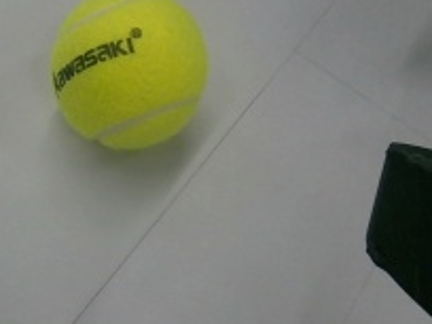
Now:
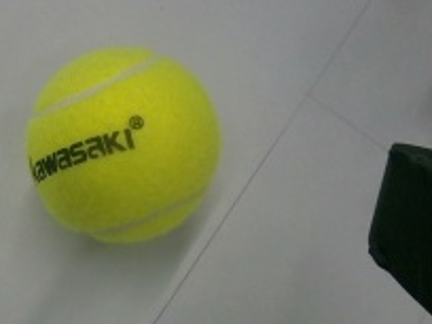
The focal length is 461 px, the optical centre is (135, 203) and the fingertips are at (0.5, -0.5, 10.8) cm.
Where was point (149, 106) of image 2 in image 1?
[146, 22]
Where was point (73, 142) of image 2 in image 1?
[87, 50]
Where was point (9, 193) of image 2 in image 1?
[36, 118]
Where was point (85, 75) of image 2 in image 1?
[99, 1]
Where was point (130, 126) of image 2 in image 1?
[131, 35]
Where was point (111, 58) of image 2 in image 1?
out of view
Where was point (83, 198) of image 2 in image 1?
[94, 95]
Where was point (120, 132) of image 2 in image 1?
[123, 40]
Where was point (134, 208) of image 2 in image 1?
[134, 104]
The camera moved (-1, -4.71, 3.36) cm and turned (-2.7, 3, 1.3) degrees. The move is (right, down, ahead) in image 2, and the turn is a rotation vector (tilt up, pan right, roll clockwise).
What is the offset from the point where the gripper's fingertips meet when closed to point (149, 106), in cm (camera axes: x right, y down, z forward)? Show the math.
Match in image 1: (146, 22)
Lens distortion: small
With the camera's turn undone = (146, 22) rotated by (2.7, -3, -1.3) degrees = (117, -4)
Shift in y = -4 − 106 = -110 px
Pixels from centre = -4 − 203 = -207 px
Depth = (focal length × move down − pixels from centre × move ahead) ÷ shift = (461 × (-4.71) − (-207) × 3.36) ÷ (-110) = (-2171.31 − (-695.52)) ÷ (-110) = -1475.79 ÷ (-110) = 13.4 cm
Right of the camera = (x − centre x) × depth ÷ focal length = (149 − 135) × 13.4 ÷ 461 = 0.4 cm
Down from the camera = (y − centre y) × depth ÷ focal length = (106 − 203) × 13.4 ÷ 461 = -2.8 cm
From the fingertips = (right, down, depth) − fingertips = (0.4, -2.8, 13.4) − (0.5, -0.5, 10.8) = (-0.1, -2.3, 2.6) cm
Between the fingers? no
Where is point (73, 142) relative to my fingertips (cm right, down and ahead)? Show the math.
Match in image 1: (87, 50)
Lens distortion: small
With the camera's turn undone = (87, 50) rotated by (2.7, -3, -1.3) degrees = (58, 26)
Shift in y = 26 − 142 = -116 px
Pixels from centre = 26 − 203 = -177 px
Depth = (focal length × move down − pixels from centre × move ahead) ÷ shift = (461 × (-4.71) − (-177) × 3.36) ÷ (-116) = (-2171.31 − (-594.72)) ÷ (-116) = -1576.59 ÷ (-116) = 13.6 cm
Right of the camera = (x − centre x) × depth ÷ focal length = (73 − 135) × 13.6 ÷ 461 = -1.8 cm
Down from the camera = (y − centre y) × depth ÷ focal length = (142 − 203) × 13.6 ÷ 461 = -1.8 cm
From the fingertips = (right, down, depth) − fingertips = (-1.8, -1.8, 13.6) − (0.5, -0.5, 10.8) = (-2.3, -1.3, 2.8) cm
Between the fingers? no
